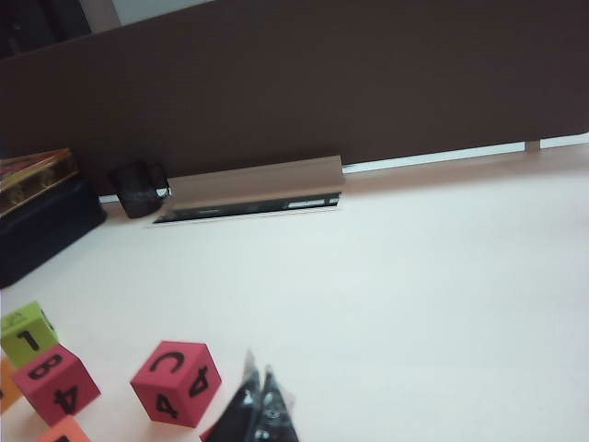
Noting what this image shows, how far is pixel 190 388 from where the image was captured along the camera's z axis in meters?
0.36

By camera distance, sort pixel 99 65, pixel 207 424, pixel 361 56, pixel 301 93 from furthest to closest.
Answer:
pixel 99 65 → pixel 301 93 → pixel 361 56 → pixel 207 424

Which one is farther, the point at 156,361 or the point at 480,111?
the point at 480,111

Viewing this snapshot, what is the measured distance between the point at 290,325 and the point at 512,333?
21.9 cm

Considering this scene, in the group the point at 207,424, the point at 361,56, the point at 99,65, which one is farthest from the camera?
the point at 99,65

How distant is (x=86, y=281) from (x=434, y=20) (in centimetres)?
67.8

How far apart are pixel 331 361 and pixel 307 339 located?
42 mm

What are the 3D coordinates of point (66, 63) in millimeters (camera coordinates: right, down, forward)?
(-455, -304, 820)

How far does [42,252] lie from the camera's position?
2.517ft

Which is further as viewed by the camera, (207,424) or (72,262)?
(72,262)

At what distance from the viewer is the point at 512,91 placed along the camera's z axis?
66.7 cm

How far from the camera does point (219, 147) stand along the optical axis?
0.84 metres

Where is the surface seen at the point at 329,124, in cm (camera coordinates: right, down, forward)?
(5.5, -17.3, 76.1)

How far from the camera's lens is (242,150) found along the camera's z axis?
32.68 inches

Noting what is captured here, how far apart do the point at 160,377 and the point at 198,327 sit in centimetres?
13.3

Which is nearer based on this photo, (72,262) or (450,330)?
(450,330)

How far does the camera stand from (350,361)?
397mm

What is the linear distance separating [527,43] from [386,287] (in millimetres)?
443

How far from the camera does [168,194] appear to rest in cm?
92.7

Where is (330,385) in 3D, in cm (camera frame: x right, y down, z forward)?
(2.8, 14.9, 37.8)

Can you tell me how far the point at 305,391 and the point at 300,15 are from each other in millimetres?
572

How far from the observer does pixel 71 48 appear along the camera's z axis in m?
0.80

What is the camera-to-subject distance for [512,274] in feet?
1.49
